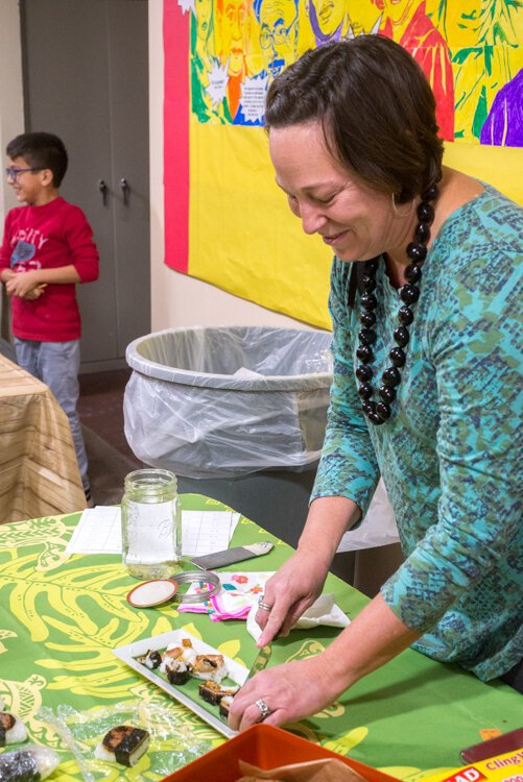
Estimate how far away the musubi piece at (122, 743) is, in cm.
81.7
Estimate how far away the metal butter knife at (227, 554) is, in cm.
125.0
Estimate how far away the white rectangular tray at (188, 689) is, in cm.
97.2
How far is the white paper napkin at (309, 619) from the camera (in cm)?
107.6
